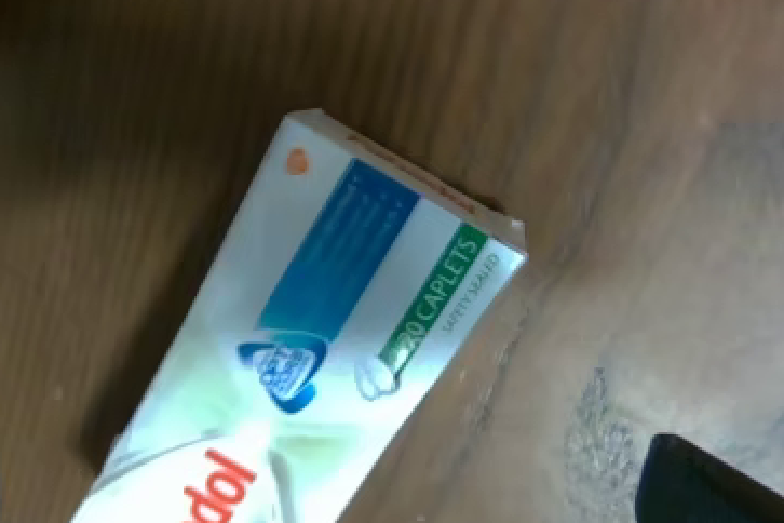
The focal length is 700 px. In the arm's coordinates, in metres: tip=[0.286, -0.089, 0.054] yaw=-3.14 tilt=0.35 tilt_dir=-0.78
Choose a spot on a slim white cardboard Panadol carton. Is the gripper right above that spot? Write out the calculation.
Slim white cardboard Panadol carton: at (368, 260)
Spot straight below the gripper: (370, 378)
Offset right in the picture ≈ -0.001 m
Offset up in the picture ≈ 0.024 m
Picture right, in the arm's axes = (cos(yaw), sin(yaw)) = (cos(-3.14), sin(-3.14)) = (-1.000, -0.002)
Picture up, in the arm's axes = (-sin(yaw), cos(yaw)) = (0.002, -1.000)
Move = offset right · picture right + offset up · picture up = -0.001 · (-1.000, -0.002) + 0.024 · (0.002, -1.000) = (0.001, -0.024) m
New position = tip + move = (0.286, -0.089) + (0.001, -0.024) = (0.287, -0.113) m
Length of the move = √(0.001² + (-0.024)²) = 0.024 m
Lined up (within 0.02 m)? 0.024 ≥ 0.02, so no
